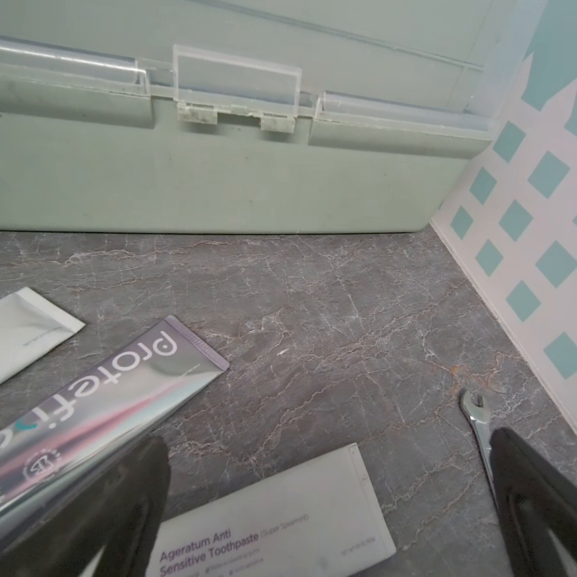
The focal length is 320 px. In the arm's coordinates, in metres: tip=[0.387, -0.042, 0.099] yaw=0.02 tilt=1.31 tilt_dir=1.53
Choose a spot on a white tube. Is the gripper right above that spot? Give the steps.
White tube: at (270, 519)
Where the gripper would land: (292, 533)
Error right in the image ≈ -0.011 m
Error up in the image ≈ 0.004 m
Image right, in the arm's axes = (cos(yaw), sin(yaw)) = (cos(0.02), sin(0.02)) = (1.000, 0.020)
Image up, in the arm's axes = (-sin(yaw), cos(yaw)) = (-0.020, 1.000)
Move = error right × image right + error up × image up = -0.011 × (1.000, 0.020) + 0.004 × (-0.020, 1.000) = (-0.011, 0.004) m
Target = tip + move = (0.387, -0.042) + (-0.011, 0.004) = (0.376, -0.038) m
Length of the move = √((-0.011)² + 0.004²) = 0.012 m
Lined up (within 0.02 m)? 0.012 < 0.02, so yes
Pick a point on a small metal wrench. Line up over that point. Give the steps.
Small metal wrench: at (472, 405)
Where the gripper would land: (292, 533)
Error right in the image ≈ 0.126 m
Error up in the image ≈ 0.082 m
Image right, in the arm's axes = (cos(yaw), sin(yaw)) = (cos(0.02), sin(0.02)) = (1.000, 0.020)
Image up, in the arm's axes = (-sin(yaw), cos(yaw)) = (-0.020, 1.000)
Move = error right × image right + error up × image up = 0.126 × (1.000, 0.020) + 0.082 × (-0.020, 1.000) = (0.124, 0.085) m
Target = tip + move = (0.387, -0.042) + (0.124, 0.085) = (0.511, 0.043) m
Length of the move = √(0.124² + 0.085²) = 0.150 m
Already lined up (within 0.02 m)? 0.150 ≥ 0.02, so no
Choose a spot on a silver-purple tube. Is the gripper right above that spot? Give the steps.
Silver-purple tube: at (111, 399)
Where the gripper would land: (292, 533)
Error right in the image ≈ -0.095 m
Error up in the image ≈ 0.045 m
Image right, in the arm's axes = (cos(yaw), sin(yaw)) = (cos(0.02), sin(0.02)) = (1.000, 0.020)
Image up, in the arm's axes = (-sin(yaw), cos(yaw)) = (-0.020, 1.000)
Move = error right × image right + error up × image up = -0.095 × (1.000, 0.020) + 0.045 × (-0.020, 1.000) = (-0.096, 0.043) m
Target = tip + move = (0.387, -0.042) + (-0.096, 0.043) = (0.291, 0.001) m
Length of the move = √((-0.096)² + 0.043²) = 0.105 m
Lined up (within 0.02 m)? 0.105 ≥ 0.02, so no
